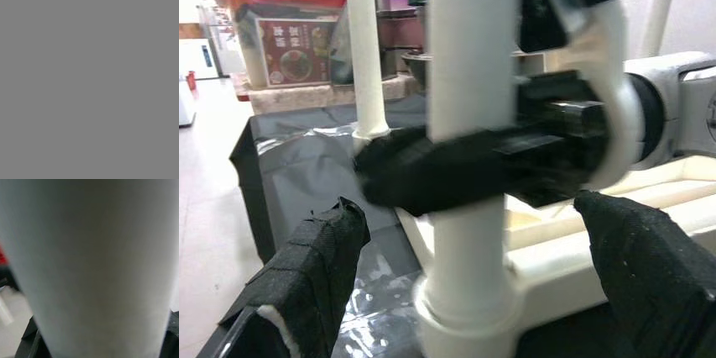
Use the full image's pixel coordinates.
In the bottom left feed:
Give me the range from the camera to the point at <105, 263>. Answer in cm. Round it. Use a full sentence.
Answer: The z-distance from the camera to the point at <105, 263> is 4 cm.
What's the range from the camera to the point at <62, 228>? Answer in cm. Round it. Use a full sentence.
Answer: The z-distance from the camera to the point at <62, 228> is 4 cm.
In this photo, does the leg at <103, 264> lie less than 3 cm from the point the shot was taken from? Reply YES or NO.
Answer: NO
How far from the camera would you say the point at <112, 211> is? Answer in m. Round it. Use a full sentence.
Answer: Seen from the camera, the point at <112, 211> lies at a depth of 0.04 m.
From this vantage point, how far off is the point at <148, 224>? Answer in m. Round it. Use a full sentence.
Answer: The distance from the camera to the point at <148, 224> is 0.04 m.
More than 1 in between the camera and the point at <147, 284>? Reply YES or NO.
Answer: YES
